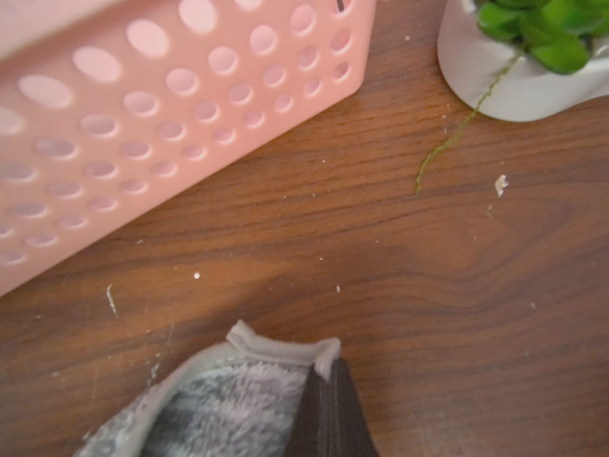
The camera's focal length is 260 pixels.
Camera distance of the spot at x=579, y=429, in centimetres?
Looks like 10.4 centimetres.
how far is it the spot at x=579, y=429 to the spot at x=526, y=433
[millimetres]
approx 22 millimetres
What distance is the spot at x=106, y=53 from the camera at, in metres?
0.069 metres.
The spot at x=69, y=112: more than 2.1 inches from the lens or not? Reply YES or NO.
YES
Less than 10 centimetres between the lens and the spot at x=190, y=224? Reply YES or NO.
NO
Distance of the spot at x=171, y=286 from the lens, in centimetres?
Looks like 13.7 centimetres.
